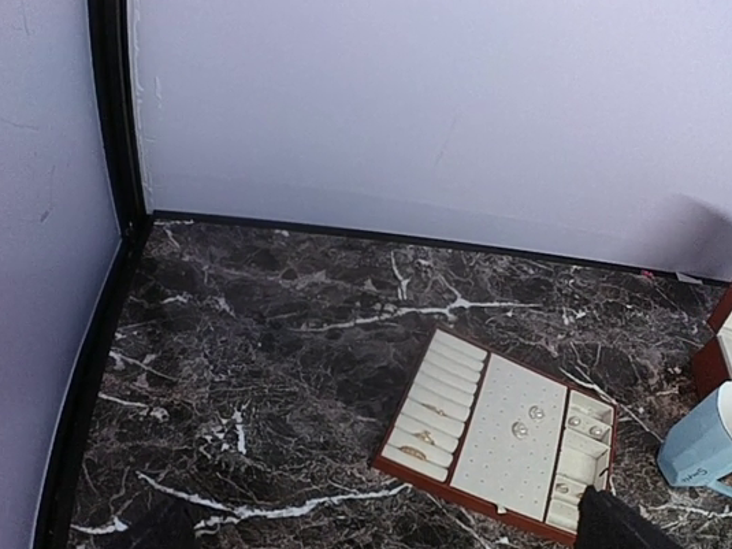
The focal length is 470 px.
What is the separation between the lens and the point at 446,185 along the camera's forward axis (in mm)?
538

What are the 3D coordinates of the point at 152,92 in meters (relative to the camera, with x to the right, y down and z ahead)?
(-0.223, -0.190, 0.432)

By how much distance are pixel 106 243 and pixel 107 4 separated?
10.37 inches

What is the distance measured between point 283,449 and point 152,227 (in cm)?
29.5

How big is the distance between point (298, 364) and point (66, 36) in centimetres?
35.9

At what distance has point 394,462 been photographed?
353 millimetres

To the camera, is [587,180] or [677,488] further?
[587,180]

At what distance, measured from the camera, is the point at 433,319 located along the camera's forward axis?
19.19 inches

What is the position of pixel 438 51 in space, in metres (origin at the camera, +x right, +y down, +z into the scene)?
(0.070, -0.218, 0.422)

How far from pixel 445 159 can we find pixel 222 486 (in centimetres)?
40.1

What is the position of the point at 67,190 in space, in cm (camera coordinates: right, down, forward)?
(-27.7, -7.8, 37.2)

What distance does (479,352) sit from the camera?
44.1 centimetres

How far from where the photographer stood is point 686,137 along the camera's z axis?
0.489 meters

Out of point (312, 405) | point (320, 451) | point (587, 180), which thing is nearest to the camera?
point (320, 451)

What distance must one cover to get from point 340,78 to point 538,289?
1.111ft

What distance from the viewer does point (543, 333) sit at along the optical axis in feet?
1.657

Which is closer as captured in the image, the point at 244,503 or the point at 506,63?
the point at 244,503

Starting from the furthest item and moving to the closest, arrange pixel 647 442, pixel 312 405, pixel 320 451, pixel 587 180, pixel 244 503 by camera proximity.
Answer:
1. pixel 587 180
2. pixel 647 442
3. pixel 312 405
4. pixel 320 451
5. pixel 244 503

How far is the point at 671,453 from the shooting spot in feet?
1.258

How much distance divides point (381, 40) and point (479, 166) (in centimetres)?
18.8

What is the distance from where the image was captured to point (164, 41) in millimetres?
394

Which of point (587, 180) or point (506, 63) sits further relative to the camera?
point (587, 180)

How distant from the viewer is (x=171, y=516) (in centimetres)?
8.6
